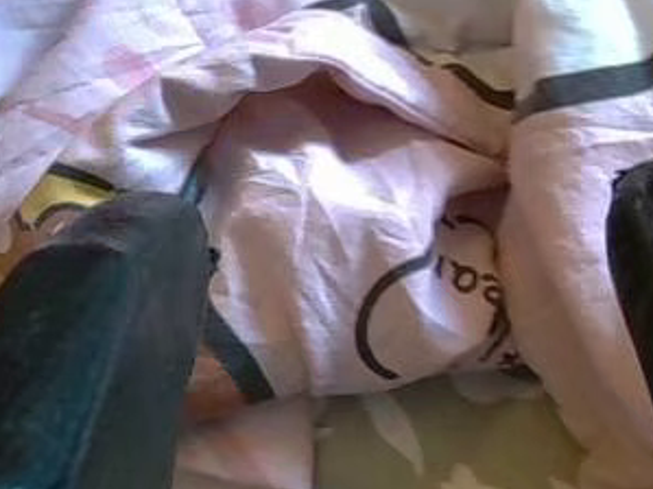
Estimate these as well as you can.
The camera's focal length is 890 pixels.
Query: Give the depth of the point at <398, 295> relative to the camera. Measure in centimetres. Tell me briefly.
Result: The depth of the point at <398, 295> is 29 centimetres.
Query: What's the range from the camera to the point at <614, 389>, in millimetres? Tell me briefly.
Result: The distance from the camera to the point at <614, 389> is 254 millimetres.
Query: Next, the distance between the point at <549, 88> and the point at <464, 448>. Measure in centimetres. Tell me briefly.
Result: The point at <549, 88> and the point at <464, 448> sit about 13 centimetres from each other.
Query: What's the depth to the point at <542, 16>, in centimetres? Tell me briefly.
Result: The point at <542, 16> appears at a camera distance of 28 centimetres.
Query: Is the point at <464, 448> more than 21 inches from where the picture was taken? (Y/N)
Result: N
